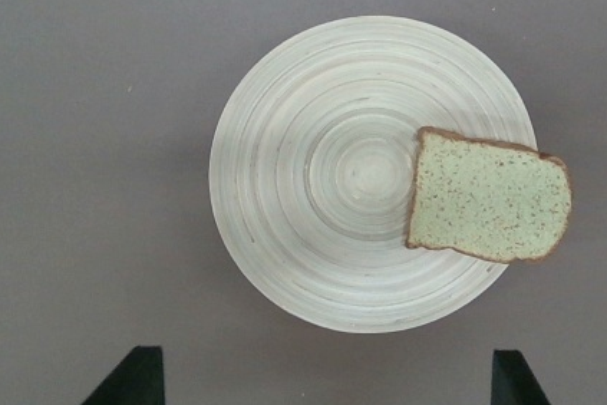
Query: How far must the end effector travel sideways and vertically to aim directly at the plate at (319, 125)? Roughly is fine. Reply in plain English.
Result: Jog 3 centimetres to the left and 5 centimetres up.
Query: After a 74 centimetres push forward along its pointing axis, is the end effector still shy of the bread at (491, 200)? (yes/no)
Result: no
Query: After a 46 centimetres push forward along its pointing axis, is the end effector still shy of the plate at (319, 125)? (yes/no)
Result: no
Query: Sideways move to line up with the bread at (491, 200), please. Roughly is fine. Reply in plain English.
Result: Best guess: 12 centimetres to the right.
